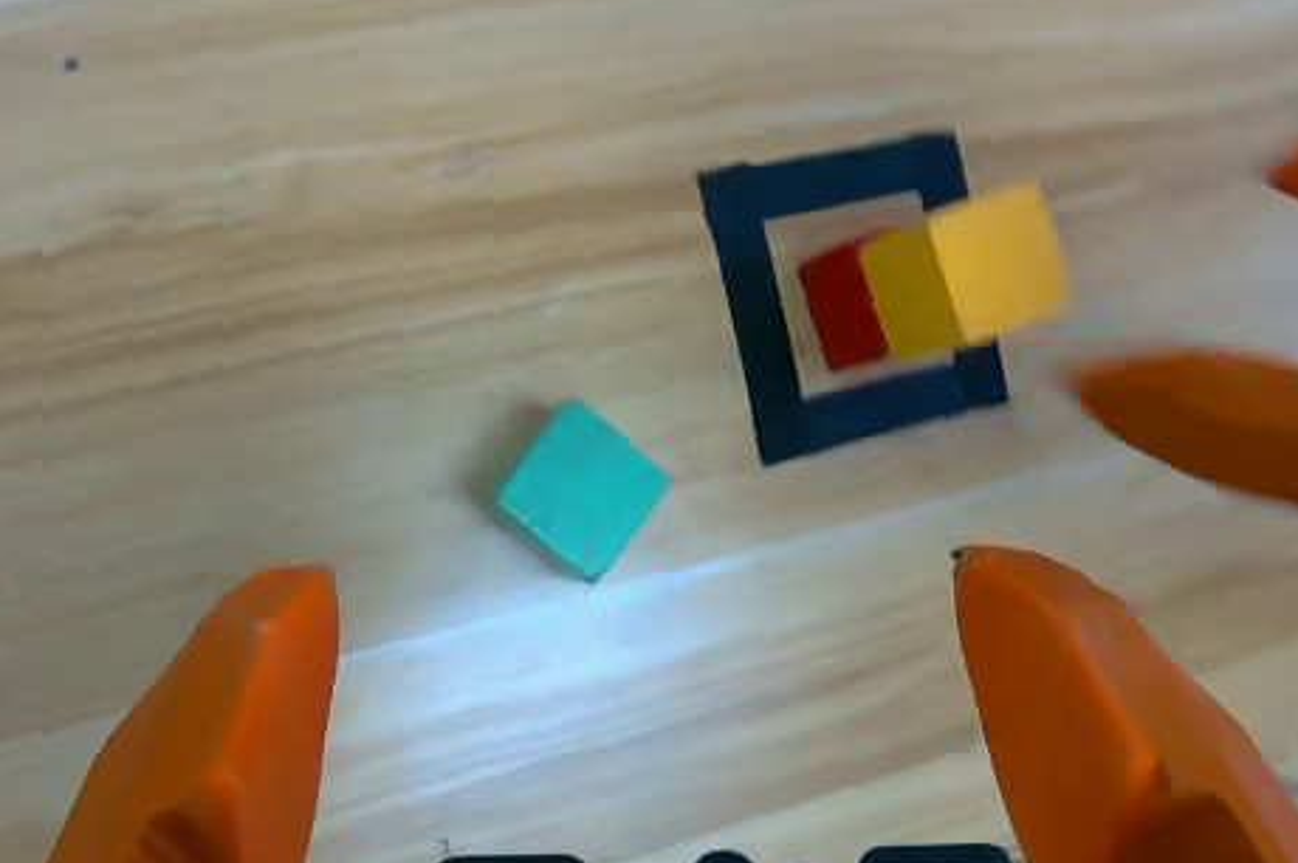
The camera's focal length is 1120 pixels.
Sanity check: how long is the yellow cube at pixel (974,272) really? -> 0.054m.
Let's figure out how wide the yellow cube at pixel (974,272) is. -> 0.037m.
